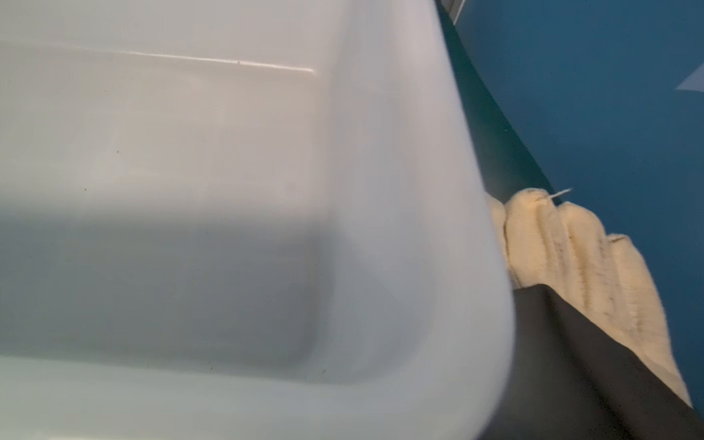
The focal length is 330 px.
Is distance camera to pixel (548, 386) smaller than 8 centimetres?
Nope.
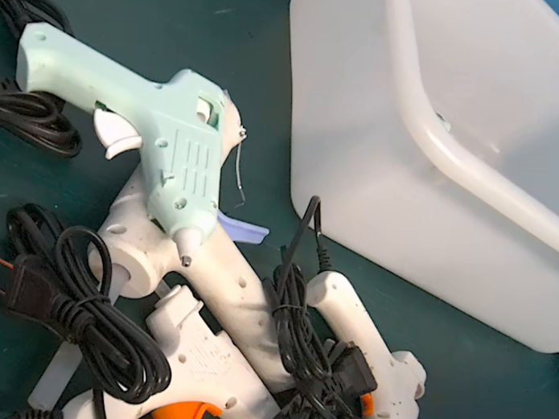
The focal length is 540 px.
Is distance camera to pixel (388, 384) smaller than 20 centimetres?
Nope.
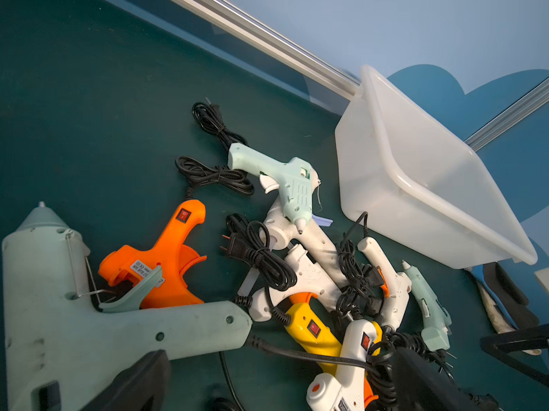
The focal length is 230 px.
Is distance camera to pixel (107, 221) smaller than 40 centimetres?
Yep.
